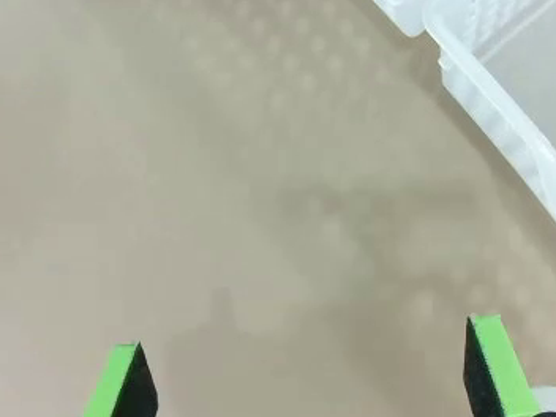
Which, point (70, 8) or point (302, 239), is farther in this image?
point (70, 8)

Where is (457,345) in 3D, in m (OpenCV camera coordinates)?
(0.077, 0.059, 0.234)

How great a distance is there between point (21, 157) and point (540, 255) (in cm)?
25.6

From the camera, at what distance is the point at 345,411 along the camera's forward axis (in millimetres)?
241

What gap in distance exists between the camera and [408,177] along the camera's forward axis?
0.795 feet

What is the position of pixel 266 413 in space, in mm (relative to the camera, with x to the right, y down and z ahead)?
(-5, 92, 247)

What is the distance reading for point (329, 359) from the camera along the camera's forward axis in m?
0.243

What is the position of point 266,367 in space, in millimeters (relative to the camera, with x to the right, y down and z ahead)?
(-5, 71, 248)

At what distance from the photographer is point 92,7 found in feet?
0.903

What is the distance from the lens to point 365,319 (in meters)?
0.242

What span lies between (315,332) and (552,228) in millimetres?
113

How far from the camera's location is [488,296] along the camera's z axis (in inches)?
9.17

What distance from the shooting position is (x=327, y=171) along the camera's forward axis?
0.249 meters

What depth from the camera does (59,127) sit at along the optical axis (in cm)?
27.4

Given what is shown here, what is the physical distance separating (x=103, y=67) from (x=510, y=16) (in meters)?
0.195

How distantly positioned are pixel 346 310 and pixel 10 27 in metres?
0.233

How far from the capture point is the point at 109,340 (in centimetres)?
26.2

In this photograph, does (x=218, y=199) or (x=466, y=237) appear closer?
(x=466, y=237)

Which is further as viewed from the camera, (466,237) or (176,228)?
(176,228)

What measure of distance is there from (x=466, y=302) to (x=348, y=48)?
12.4cm

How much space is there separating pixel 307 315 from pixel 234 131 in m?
0.088
